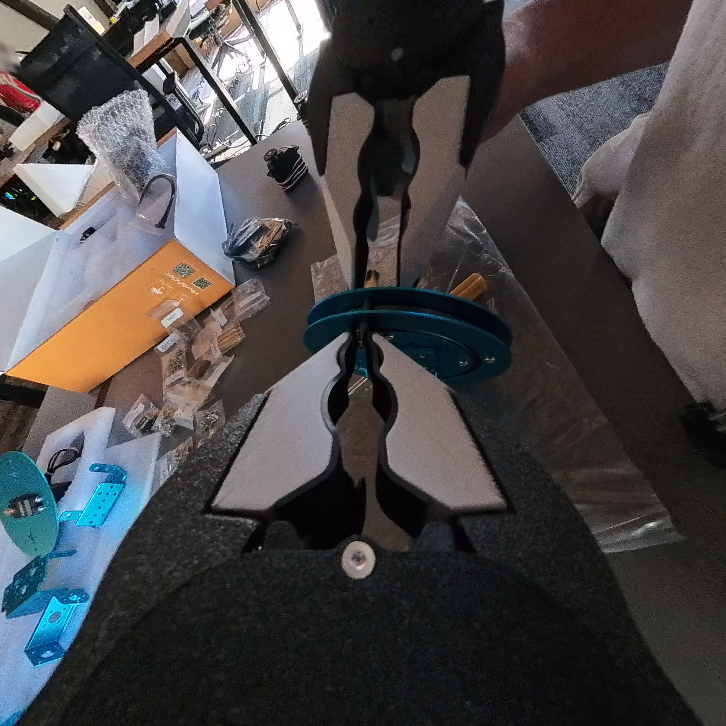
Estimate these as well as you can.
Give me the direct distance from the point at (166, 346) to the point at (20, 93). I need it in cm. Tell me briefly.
421.4 cm or so.
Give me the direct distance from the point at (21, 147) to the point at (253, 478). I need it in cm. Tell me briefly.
325.8 cm or so.
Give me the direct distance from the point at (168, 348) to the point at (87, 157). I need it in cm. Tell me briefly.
314.2 cm or so.
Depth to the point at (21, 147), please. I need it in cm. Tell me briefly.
199.1 cm from the camera.
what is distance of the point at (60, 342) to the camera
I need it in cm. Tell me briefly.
Somewhere near 36.3 cm.
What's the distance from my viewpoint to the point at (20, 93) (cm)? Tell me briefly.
Around 263.8 cm.
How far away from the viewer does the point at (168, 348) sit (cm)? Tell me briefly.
Approximately 39.4 cm.
